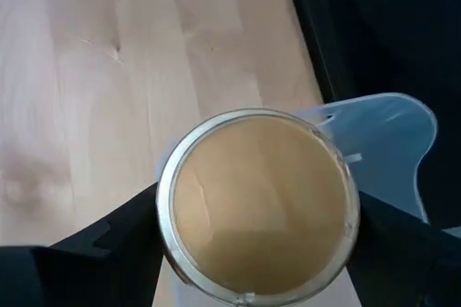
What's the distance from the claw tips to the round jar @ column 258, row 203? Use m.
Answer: I'd put it at 0.024m.
